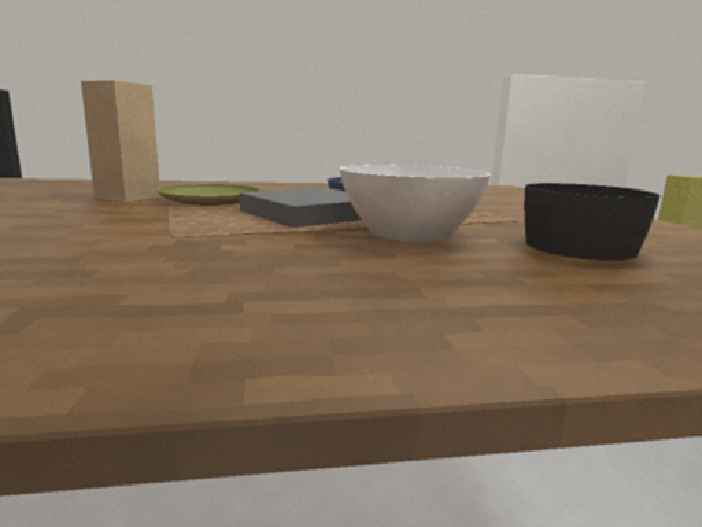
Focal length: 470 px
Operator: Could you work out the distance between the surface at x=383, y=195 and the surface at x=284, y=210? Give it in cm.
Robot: 15.6 cm
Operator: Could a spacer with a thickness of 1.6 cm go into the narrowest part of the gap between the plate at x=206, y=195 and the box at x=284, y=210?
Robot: yes
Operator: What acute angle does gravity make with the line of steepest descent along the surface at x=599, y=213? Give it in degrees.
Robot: 6°
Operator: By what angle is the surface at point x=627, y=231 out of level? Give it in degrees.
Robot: 81°
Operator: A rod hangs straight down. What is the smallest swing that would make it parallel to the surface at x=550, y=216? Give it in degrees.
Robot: 7°
